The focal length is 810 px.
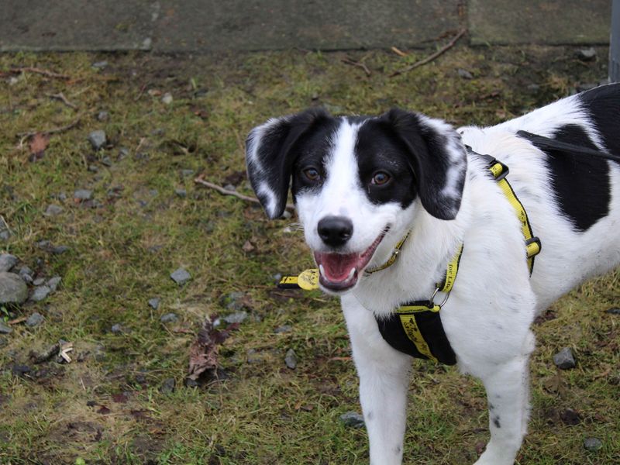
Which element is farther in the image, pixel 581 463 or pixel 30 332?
pixel 30 332

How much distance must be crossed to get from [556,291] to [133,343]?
210cm

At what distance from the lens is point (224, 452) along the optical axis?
3506 millimetres

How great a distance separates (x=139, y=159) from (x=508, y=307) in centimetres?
321

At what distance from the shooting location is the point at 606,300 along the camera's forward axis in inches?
163

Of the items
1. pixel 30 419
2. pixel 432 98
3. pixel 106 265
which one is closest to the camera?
pixel 30 419

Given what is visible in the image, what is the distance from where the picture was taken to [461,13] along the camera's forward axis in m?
6.27

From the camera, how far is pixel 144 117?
18.4ft

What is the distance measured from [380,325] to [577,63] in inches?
146

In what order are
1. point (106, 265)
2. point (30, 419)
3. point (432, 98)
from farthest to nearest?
point (432, 98) → point (106, 265) → point (30, 419)

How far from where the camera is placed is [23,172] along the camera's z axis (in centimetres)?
519

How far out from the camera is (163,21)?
21.3ft

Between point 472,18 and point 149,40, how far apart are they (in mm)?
2506

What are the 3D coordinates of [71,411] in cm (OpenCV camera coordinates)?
(-109, 82, 368)

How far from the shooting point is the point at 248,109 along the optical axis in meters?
5.61

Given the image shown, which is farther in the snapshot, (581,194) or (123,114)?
(123,114)

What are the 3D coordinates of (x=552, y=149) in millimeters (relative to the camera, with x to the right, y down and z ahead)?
(886, -305, 2951)

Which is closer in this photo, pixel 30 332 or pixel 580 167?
pixel 580 167

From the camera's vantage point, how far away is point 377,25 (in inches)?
245

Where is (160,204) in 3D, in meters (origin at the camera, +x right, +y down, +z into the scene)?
(-0.92, -0.17, 4.96)

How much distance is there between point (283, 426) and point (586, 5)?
14.3ft

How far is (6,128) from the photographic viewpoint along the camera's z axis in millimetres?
5551

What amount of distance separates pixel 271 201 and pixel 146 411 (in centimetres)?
147
